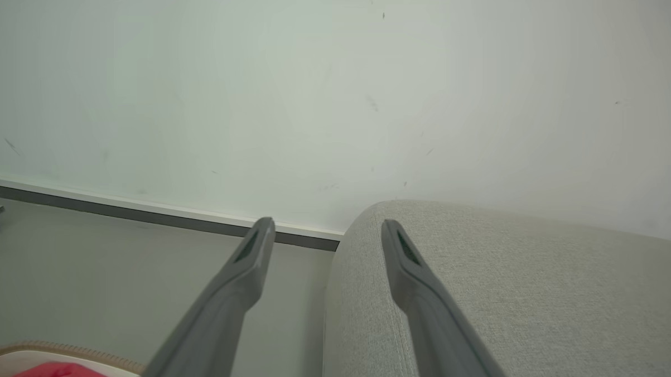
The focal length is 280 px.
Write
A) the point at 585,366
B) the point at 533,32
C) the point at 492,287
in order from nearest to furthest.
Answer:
the point at 585,366, the point at 492,287, the point at 533,32

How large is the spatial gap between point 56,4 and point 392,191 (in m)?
0.83

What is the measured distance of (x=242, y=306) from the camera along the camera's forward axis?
3.07 inches

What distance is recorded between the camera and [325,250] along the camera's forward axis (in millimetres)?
806

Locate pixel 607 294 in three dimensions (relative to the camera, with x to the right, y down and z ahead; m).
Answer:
(0.291, 0.113, 0.272)

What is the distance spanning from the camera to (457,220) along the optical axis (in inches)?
15.24

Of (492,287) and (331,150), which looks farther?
(331,150)

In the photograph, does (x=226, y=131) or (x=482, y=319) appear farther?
(x=226, y=131)

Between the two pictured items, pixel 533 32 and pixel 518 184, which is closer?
pixel 533 32

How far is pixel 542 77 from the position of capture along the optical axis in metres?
0.57

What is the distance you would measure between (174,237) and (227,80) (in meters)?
0.45

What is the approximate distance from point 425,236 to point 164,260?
0.64 metres

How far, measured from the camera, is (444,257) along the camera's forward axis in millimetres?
315

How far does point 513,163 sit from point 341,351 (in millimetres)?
620

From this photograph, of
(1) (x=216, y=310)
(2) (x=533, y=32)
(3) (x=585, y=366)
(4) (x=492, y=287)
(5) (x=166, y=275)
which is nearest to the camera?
(1) (x=216, y=310)

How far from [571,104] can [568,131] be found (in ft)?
0.21

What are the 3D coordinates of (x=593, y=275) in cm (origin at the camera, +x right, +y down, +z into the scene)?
(29.7, 10.0, 29.7)

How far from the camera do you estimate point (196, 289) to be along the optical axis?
1.990 ft

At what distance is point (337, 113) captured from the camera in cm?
62.3

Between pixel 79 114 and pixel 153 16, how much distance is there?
1.021 feet

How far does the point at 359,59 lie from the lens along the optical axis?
22.47 inches

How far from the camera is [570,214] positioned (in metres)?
0.73

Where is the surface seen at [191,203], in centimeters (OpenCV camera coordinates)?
(-40.0, 4.0, 74.0)
